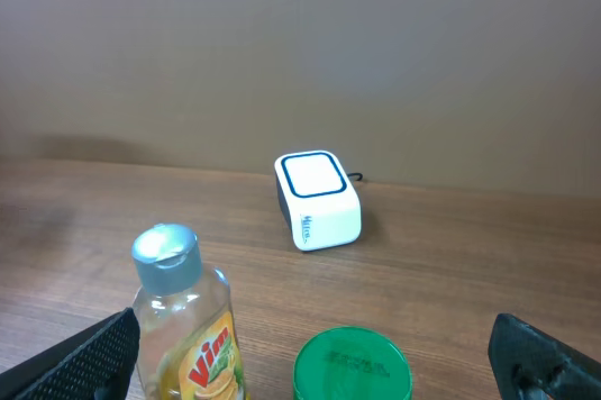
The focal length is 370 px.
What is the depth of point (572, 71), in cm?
49.2
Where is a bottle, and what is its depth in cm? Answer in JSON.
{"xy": [189, 365], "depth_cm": 19.2}
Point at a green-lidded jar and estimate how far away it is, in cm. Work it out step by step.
Pixel: (352, 364)
Edge pixels: (296, 363), (407, 363)
Apparent size = 407 - 296 = 111 px
Actual size ≈ 6.3 cm
Distance from the camera = focal length * actual size / apparent size = 370 * 6.3 / 111 = 21.0 cm
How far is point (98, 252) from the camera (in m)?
0.467
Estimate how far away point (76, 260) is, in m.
0.452
